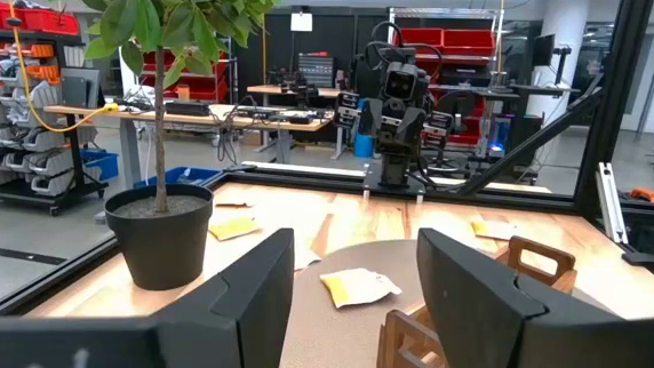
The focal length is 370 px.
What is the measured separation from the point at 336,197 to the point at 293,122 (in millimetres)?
1424

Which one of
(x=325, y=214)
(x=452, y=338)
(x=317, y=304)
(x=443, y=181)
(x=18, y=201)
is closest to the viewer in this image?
(x=452, y=338)

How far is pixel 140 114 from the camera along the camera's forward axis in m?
2.234

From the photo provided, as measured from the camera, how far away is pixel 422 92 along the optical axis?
594mm

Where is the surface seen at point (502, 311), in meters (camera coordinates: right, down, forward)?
(0.030, 0.022, 0.064)

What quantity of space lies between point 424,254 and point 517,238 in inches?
16.07

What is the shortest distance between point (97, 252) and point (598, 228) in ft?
2.637

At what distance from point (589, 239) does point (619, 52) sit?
1.045ft

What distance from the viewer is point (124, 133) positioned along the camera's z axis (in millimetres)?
2707

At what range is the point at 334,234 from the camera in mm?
586

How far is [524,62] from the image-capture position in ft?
13.170

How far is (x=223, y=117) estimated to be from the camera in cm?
217.2

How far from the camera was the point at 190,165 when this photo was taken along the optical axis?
3576 mm

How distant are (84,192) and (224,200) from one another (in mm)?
2648

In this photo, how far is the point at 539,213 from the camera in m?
0.716

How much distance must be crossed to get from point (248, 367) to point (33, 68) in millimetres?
3078

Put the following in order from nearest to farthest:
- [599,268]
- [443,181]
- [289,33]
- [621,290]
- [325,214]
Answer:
[621,290], [599,268], [325,214], [443,181], [289,33]

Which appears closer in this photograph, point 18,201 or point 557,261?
point 557,261

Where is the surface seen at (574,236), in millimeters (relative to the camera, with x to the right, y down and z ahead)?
(418, 88, 623)

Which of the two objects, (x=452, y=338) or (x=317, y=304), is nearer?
(x=452, y=338)

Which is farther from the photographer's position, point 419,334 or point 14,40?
point 14,40

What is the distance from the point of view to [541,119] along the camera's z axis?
11.603 ft

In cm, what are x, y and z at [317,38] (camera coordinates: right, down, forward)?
(-11.5, -168.5, 425.7)
